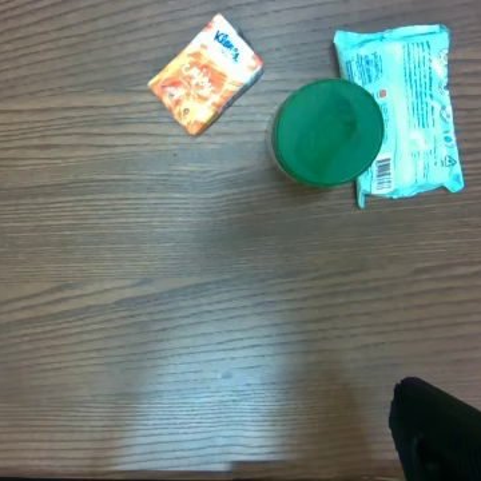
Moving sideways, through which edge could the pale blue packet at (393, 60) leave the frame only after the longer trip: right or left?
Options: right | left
left
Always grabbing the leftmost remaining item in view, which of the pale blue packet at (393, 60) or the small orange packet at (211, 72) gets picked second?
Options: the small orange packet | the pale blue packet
the pale blue packet
